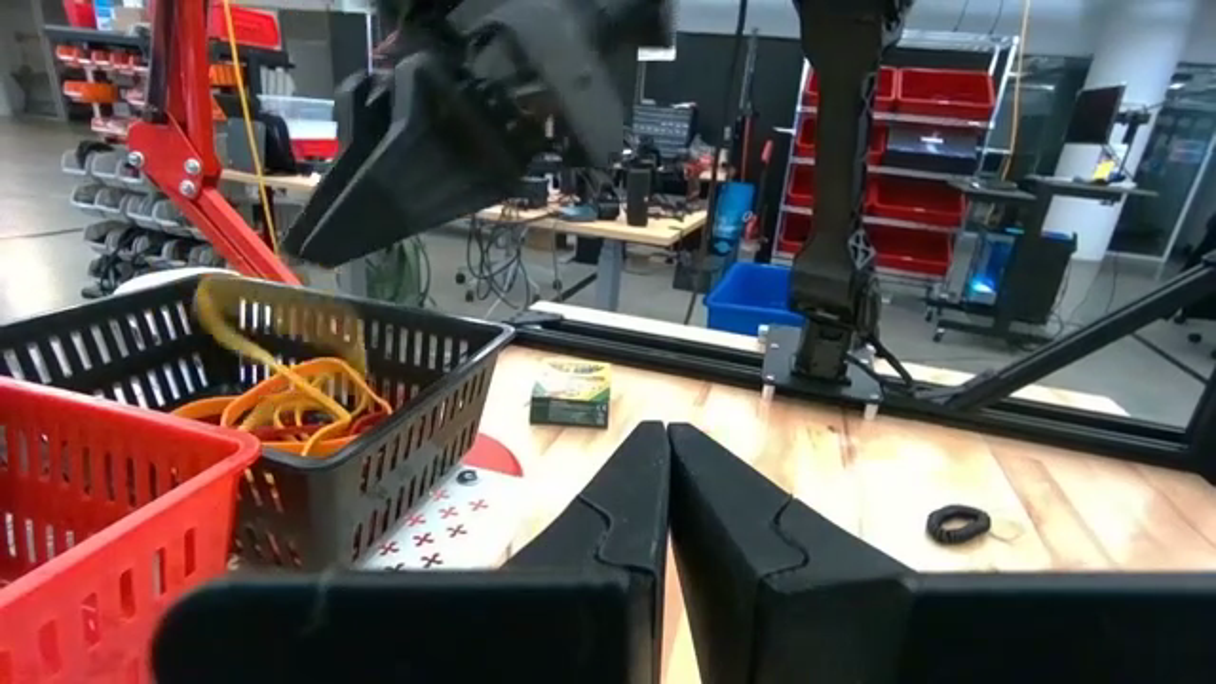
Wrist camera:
in this photo, which way does the black basket @ [124, 348] have to slide to end up at the box @ [572, 390]: right or left?
right
Is the width of the box @ [572, 390] too great for fingers that open to 1.6 inches?
yep
Judging by depth from the camera, is the black basket @ [124, 348] farther or closer than the box @ [572, 390]?
closer
